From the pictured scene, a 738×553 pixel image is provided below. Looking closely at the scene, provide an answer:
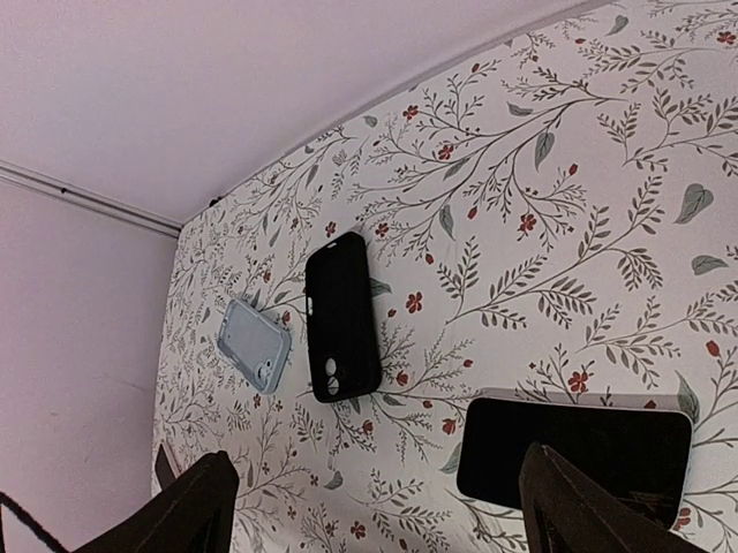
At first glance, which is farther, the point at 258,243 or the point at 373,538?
the point at 258,243

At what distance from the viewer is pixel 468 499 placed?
23.2 cm

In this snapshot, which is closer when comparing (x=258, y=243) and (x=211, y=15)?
(x=211, y=15)

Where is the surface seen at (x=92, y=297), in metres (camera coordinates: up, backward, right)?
(-0.047, -0.663, -0.566)

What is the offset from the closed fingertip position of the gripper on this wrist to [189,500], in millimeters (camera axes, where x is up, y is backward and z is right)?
(3, 24, -41)

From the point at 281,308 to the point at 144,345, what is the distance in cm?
49.7

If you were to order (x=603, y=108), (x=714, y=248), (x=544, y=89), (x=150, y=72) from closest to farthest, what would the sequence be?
1. (x=714, y=248)
2. (x=603, y=108)
3. (x=544, y=89)
4. (x=150, y=72)

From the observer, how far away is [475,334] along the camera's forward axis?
0.872 feet

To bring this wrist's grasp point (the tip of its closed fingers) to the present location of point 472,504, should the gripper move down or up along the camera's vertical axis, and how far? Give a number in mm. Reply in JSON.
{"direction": "down", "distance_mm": 103}

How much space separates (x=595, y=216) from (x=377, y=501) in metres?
0.27

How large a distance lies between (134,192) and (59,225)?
0.604 feet

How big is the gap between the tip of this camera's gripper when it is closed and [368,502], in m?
0.23

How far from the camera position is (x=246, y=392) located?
445mm

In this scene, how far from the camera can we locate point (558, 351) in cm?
22.2

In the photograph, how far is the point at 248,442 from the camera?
0.42 metres

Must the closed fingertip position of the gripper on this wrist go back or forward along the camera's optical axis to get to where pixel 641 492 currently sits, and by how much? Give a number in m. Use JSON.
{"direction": "forward", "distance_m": 0.061}

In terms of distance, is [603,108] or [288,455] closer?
[603,108]

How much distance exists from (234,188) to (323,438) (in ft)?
1.59

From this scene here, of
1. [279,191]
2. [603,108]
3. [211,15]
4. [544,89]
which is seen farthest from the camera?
[279,191]

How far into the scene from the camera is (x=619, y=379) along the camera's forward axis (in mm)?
191

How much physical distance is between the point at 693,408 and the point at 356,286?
27.6 cm

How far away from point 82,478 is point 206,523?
2.620 feet

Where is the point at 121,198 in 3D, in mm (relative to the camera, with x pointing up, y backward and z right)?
(156, -688, -513)

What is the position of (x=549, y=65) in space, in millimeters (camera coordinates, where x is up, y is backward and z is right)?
(173, -270, 147)

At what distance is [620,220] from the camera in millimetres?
212

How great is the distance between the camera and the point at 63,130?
0.47 metres

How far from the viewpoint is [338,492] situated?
310 mm
